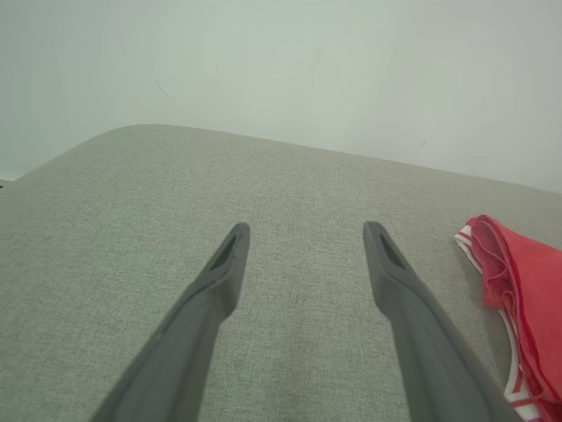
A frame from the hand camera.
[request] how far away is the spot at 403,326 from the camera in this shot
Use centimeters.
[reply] 7.0cm.
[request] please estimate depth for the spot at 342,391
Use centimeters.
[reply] 16.5cm.
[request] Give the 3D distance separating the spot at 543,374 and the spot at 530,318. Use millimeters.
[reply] 39mm.
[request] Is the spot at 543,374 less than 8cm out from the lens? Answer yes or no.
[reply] No.
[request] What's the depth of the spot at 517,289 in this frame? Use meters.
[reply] 0.194m.
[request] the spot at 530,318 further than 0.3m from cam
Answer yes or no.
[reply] No.
